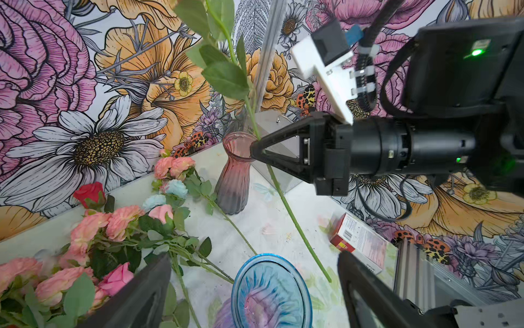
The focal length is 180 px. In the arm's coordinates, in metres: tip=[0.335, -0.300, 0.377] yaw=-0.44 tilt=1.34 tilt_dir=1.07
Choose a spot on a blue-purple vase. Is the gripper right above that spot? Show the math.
Blue-purple vase: pixel (272, 292)
Going straight down, the gripper lands: below the picture
Gap right in the picture ~ 0.074 m
Gap up in the picture ~ 0.045 m
Picture right, in the arm's axes = (cos(yaw), sin(yaw)) = (cos(-0.44), sin(-0.44)) = (0.905, -0.426)
Picture up, in the arm's axes = (-sin(yaw), cos(yaw)) = (0.426, 0.905)
Move = gap right * picture right + gap up * picture up = 0.074 * (0.905, -0.426) + 0.045 * (0.426, 0.905) = (0.086, 0.009) m
Goal = tip + move = (0.335, -0.300) + (0.086, 0.009) = (0.421, -0.291) m
Distance to move = sqrt(0.086**2 + 0.009**2) = 0.086 m
Lined up (within 0.02 m)? 0.086 >= 0.02, so no
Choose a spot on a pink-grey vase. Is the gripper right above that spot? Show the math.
Pink-grey vase: pixel (232, 175)
Going straight down, the gripper lands: below the picture
Gap right in the picture ~ -0.003 m
Gap up in the picture ~ 0.284 m
Picture right, in the arm's axes = (cos(yaw), sin(yaw)) = (cos(-0.44), sin(-0.44)) = (0.905, -0.426)
Picture up, in the arm's axes = (-sin(yaw), cos(yaw)) = (0.426, 0.905)
Move = gap right * picture right + gap up * picture up = -0.003 * (0.905, -0.426) + 0.284 * (0.426, 0.905) = (0.118, 0.258) m
Goal = tip + move = (0.335, -0.300) + (0.118, 0.258) = (0.453, -0.042) m
Distance to move = sqrt(0.118**2 + 0.258**2) = 0.284 m
Lined up (within 0.02 m)? 0.284 >= 0.02, so no
